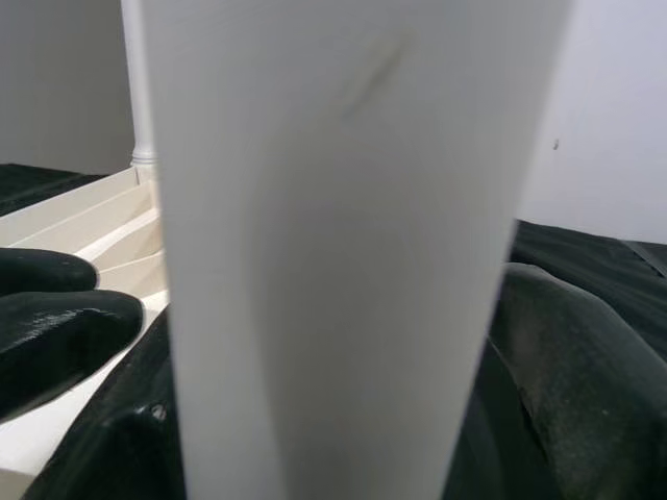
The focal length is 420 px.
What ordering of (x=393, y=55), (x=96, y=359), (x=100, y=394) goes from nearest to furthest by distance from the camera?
(x=393, y=55), (x=100, y=394), (x=96, y=359)

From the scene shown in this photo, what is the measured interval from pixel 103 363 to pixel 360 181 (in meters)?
0.086

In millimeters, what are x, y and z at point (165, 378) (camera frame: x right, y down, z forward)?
(-25, 20, 63)

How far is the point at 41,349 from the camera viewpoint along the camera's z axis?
0.267ft

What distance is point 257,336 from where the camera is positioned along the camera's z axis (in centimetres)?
4.8

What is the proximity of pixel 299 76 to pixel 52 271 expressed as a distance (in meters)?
0.136

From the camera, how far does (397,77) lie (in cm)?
3.9

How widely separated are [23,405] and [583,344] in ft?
0.327

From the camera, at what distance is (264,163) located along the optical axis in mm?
41

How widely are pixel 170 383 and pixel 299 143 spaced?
43 millimetres

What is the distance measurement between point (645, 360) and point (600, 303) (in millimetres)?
12

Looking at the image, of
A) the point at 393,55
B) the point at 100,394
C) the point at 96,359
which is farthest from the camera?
the point at 96,359

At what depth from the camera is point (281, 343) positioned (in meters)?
0.048

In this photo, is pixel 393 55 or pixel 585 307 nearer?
pixel 393 55

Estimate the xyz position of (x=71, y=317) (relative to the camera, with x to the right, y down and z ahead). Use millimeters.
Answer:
(-55, 16, 89)

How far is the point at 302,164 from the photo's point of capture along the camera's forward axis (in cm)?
4.0

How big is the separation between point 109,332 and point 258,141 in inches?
2.93

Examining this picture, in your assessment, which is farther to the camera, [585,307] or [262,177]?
[585,307]

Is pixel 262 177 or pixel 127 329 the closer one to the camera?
pixel 262 177

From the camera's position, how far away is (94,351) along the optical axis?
9.3 cm

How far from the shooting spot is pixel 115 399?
0.200 ft

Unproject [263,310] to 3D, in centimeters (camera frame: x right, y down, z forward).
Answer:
(-0.8, 0.7, 4.6)

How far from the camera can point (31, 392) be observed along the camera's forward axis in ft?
0.267
